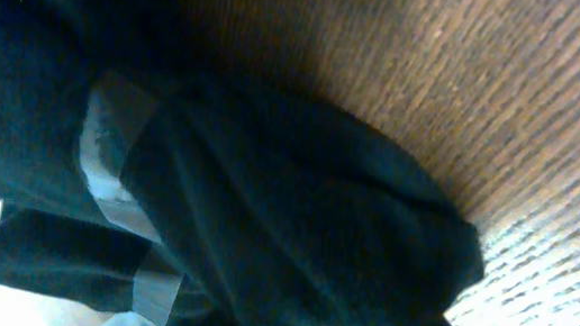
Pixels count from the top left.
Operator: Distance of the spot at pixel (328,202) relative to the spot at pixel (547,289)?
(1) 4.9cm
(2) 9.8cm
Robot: (1) 4.9cm
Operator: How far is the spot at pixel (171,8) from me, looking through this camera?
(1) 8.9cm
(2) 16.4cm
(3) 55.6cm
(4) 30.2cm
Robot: (1) 8.9cm
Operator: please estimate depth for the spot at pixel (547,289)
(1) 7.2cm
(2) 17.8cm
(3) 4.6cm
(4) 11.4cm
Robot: (1) 7.2cm
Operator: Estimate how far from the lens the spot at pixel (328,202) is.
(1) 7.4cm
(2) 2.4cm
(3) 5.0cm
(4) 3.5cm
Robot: (1) 7.4cm
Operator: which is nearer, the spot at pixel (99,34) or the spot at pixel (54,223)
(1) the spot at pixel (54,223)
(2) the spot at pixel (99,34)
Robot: (2) the spot at pixel (99,34)
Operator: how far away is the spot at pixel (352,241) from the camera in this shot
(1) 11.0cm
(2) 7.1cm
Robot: (2) 7.1cm
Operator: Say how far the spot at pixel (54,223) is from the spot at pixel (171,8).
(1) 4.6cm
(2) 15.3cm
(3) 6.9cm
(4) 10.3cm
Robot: (3) 6.9cm
